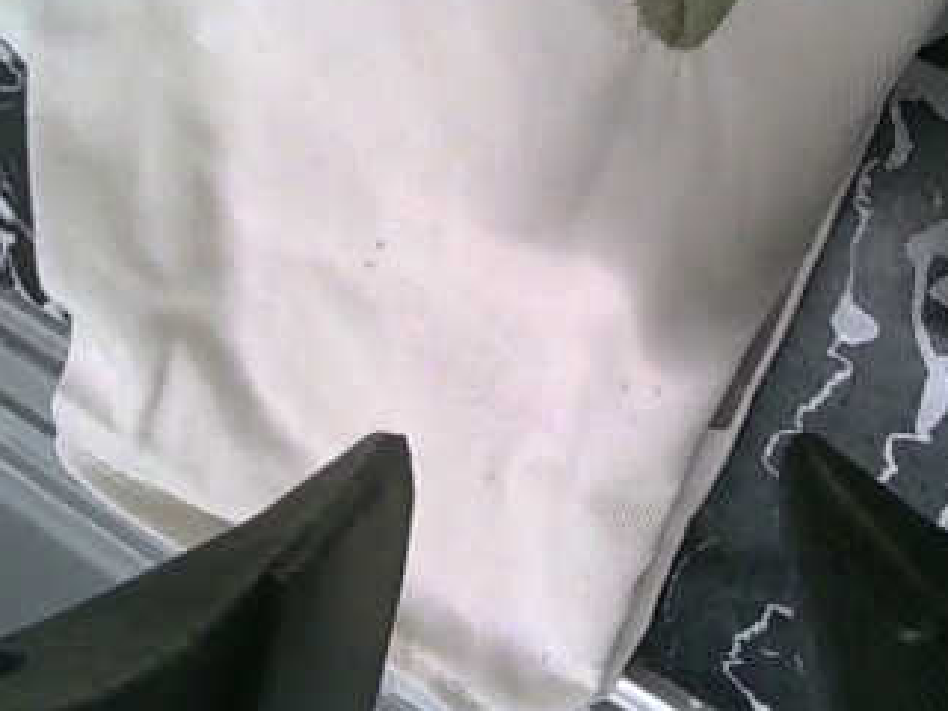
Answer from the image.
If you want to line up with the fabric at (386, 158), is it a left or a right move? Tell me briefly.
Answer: From the hand's current position, the fabric at (386, 158) is to the left.
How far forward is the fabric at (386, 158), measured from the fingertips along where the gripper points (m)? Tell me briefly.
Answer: Along the gripper's pointing direction, the fabric at (386, 158) lies ahead of the fingertips by 0.050m.
